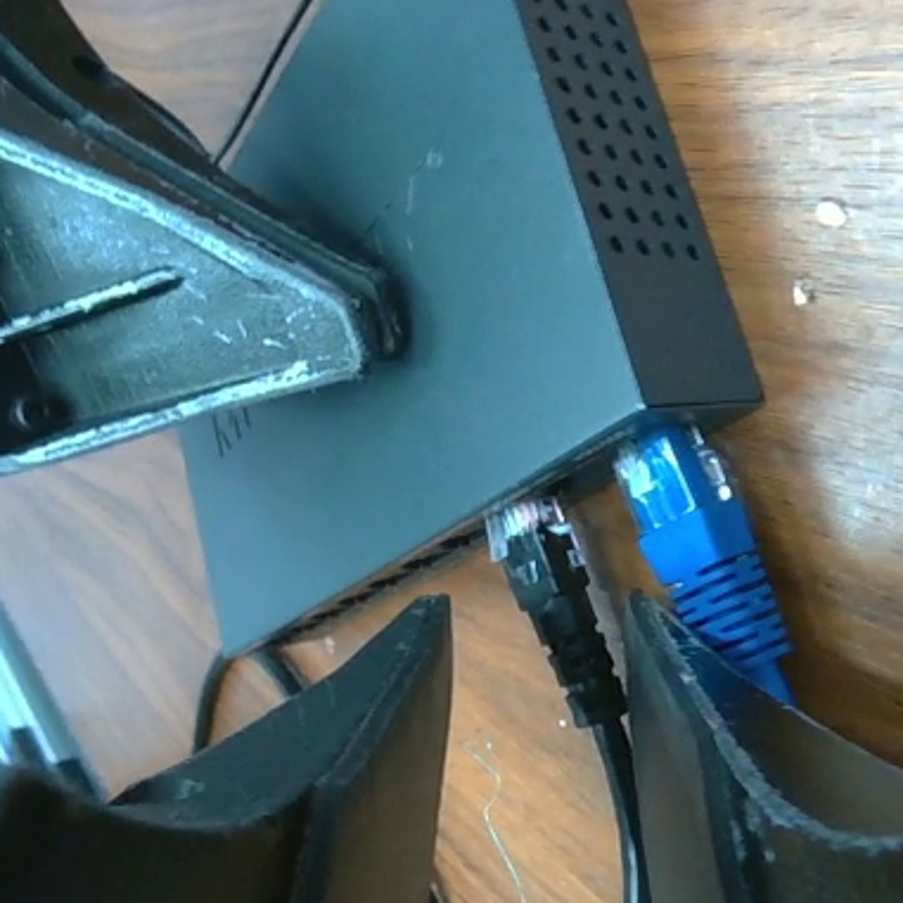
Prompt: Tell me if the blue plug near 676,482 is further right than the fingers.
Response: yes

